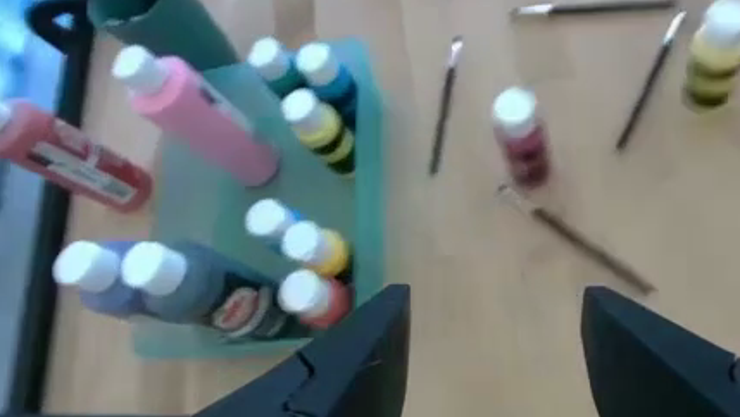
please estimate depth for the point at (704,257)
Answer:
The point at (704,257) sits about 14.4 in away.
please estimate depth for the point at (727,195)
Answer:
The point at (727,195) sits about 14.8 in away.
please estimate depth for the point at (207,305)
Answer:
The point at (207,305) sits about 14.5 in away.
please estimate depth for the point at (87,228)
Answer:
The point at (87,228) sits about 23.6 in away.
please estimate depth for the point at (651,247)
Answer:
The point at (651,247) sits about 15.1 in away.
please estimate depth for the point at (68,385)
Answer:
The point at (68,385) sits about 21.0 in away.
